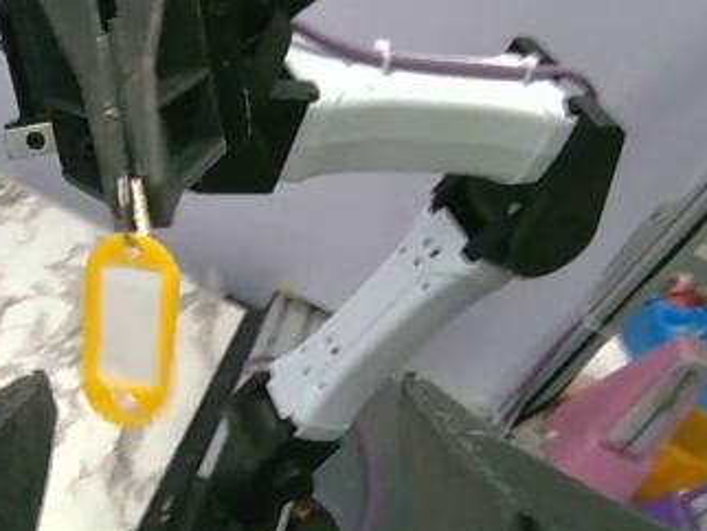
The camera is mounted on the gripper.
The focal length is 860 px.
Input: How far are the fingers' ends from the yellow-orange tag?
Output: Approximately 0.058 meters
